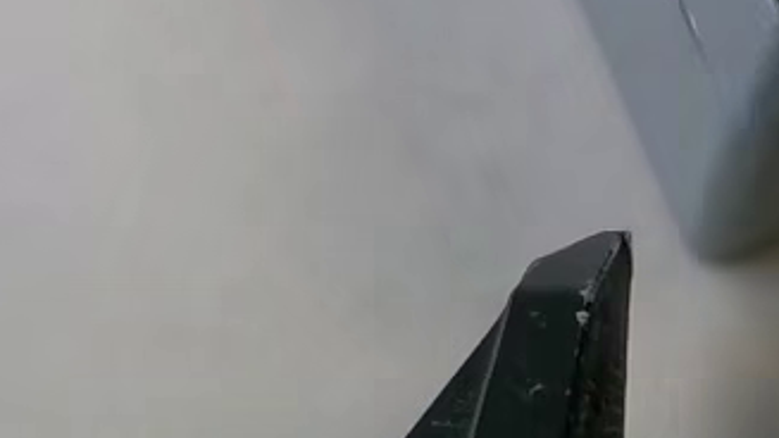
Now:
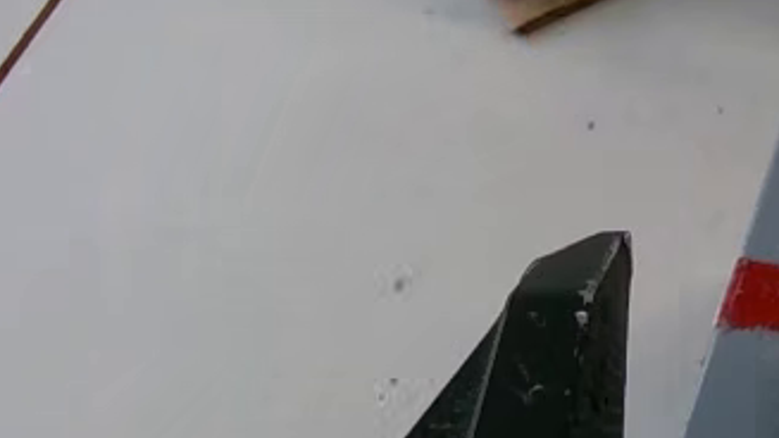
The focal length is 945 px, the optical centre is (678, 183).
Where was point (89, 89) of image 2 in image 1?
out of view
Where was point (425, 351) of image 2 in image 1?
out of view
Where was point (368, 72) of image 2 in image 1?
out of view
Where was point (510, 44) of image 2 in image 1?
out of view
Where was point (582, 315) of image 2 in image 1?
on the gripper
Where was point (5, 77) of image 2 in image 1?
out of view
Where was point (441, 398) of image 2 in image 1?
on the gripper
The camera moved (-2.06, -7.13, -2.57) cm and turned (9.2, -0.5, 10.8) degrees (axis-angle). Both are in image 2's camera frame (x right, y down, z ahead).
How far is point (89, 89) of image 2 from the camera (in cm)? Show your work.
Same point in image 1: out of view, so can't triangulate
Estimated depth ≈ 20.5 cm
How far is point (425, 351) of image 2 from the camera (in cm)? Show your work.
Same point in image 1: out of view, so can't triangulate
Estimated depth ≈ 17.7 cm
